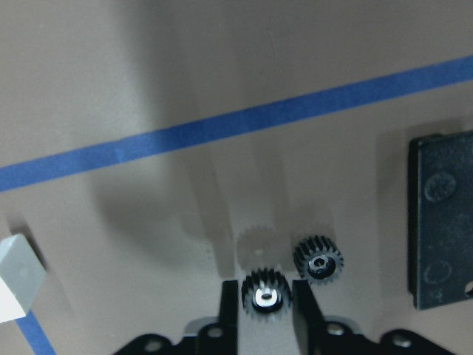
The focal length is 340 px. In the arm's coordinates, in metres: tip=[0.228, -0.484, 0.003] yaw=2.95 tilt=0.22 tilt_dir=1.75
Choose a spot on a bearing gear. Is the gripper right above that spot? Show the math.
Bearing gear: pixel (264, 296)
Going straight down, the gripper lands at: (265, 301)
Error right in the picture ≈ 0.000 m
Error up in the picture ≈ 0.002 m
Picture right, in the arm's axes = (cos(yaw), sin(yaw)) = (cos(2.95), sin(2.95)) = (-0.982, 0.190)
Picture up, in the arm's axes = (-sin(yaw), cos(yaw)) = (-0.190, -0.982)
Move = error right × picture right + error up × picture up = 0.000 × (-0.982, 0.190) + 0.002 × (-0.190, -0.982) = (0.000, -0.002) m
Goal = tip + move = (0.228, -0.484) + (0.000, -0.002) = (0.228, -0.486) m
Distance to move = √(0.000² + (-0.002)²) = 0.002 m
Lined up (within 0.02 m)? 0.002 < 0.02, so yes
